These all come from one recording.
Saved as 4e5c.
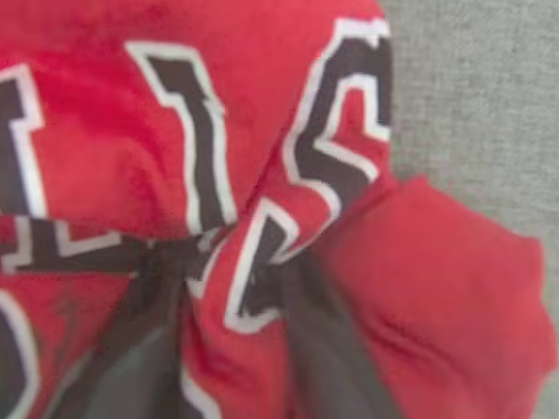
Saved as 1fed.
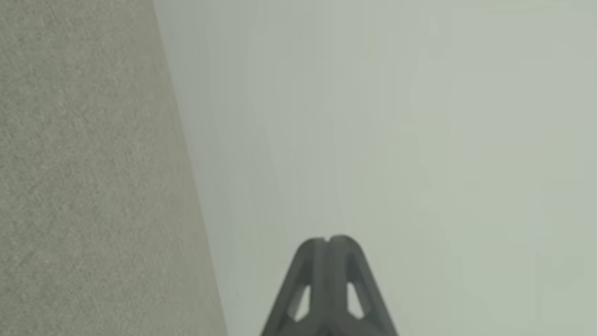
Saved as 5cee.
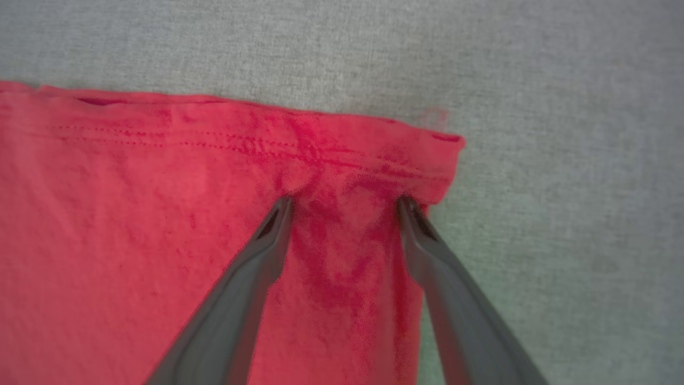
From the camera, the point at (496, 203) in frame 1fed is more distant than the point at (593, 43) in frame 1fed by 4.5 in.
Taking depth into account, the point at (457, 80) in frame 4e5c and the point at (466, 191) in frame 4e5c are 0.9 in apart.
